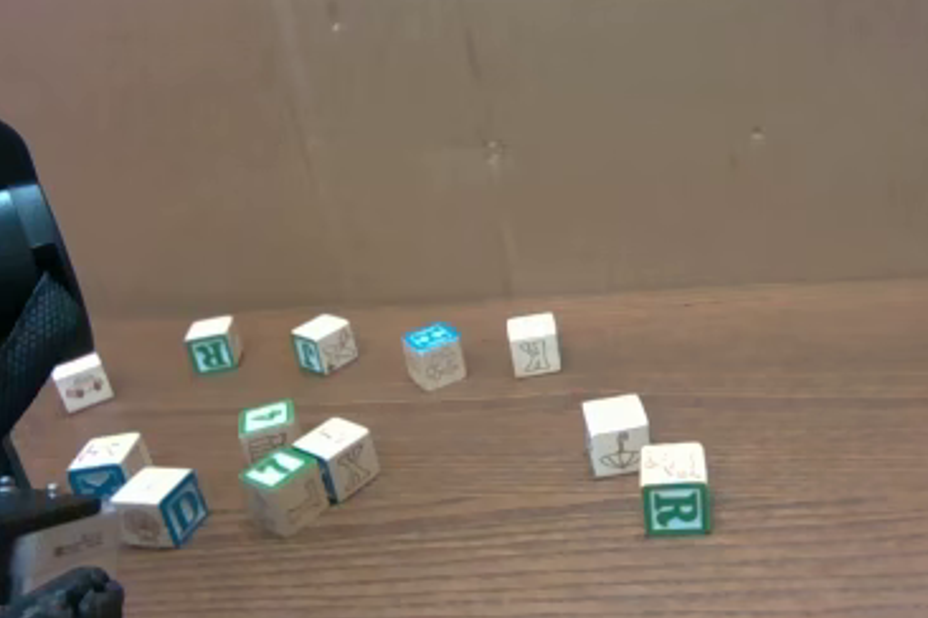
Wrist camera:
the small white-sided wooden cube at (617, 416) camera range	43 cm
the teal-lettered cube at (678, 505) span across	3 cm
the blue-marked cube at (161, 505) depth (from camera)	41 cm
